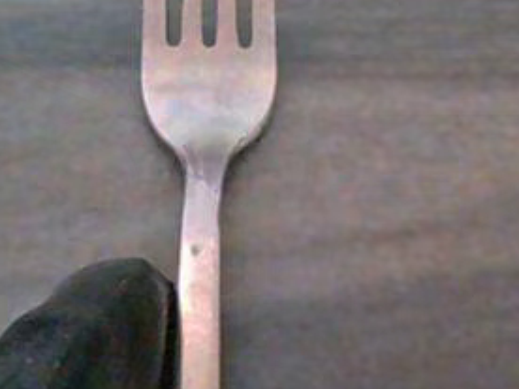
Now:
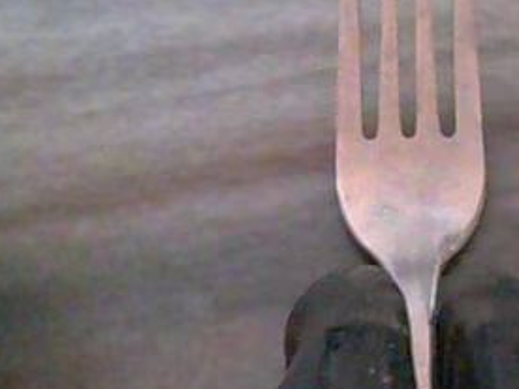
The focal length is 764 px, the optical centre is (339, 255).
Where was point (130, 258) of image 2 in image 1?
out of view
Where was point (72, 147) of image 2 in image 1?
out of view
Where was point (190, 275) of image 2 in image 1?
out of view
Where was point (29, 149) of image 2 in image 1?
out of view
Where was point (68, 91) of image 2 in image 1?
out of view
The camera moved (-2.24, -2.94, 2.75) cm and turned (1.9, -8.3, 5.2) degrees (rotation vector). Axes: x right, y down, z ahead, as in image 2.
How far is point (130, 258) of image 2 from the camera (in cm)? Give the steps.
Match in image 1: out of view, so can't triangulate
Depth by eye ≈ 10.8 cm
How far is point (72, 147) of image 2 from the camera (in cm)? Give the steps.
Match in image 1: out of view, so can't triangulate
Depth by eye ≈ 12.2 cm
